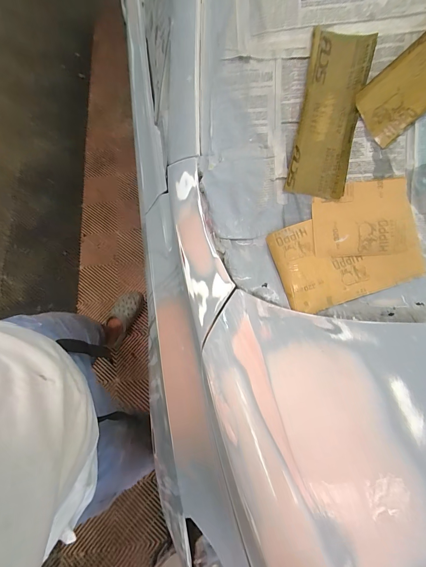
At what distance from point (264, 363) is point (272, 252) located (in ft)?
0.569

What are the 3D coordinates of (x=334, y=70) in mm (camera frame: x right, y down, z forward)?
(179, -314, 430)

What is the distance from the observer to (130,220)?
1653 mm

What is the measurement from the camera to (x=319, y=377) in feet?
1.376

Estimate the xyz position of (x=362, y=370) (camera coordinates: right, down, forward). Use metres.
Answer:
(0.212, 0.123, 0.413)

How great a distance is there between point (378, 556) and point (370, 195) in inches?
19.24

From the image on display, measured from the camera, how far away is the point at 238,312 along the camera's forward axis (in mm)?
437

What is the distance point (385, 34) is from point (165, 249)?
46.9 centimetres

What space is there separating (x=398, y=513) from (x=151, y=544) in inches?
43.27

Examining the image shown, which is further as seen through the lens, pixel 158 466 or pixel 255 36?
pixel 158 466

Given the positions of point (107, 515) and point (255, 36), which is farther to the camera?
point (107, 515)

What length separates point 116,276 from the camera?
1565mm

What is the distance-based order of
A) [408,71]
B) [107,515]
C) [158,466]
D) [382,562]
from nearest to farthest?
[382,562], [408,71], [158,466], [107,515]

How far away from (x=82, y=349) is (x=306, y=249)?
44.9cm

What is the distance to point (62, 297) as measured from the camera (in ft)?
4.929

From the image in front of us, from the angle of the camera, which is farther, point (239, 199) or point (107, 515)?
point (107, 515)

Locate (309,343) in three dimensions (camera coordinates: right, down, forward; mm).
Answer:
(142, 89, 428)

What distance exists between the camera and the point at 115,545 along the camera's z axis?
111.6 cm

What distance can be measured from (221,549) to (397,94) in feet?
2.386

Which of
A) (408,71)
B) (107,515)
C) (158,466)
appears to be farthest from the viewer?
(107,515)

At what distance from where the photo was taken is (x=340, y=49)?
42.5cm

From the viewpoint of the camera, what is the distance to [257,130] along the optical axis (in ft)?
1.510

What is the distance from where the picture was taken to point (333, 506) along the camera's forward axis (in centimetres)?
38.8
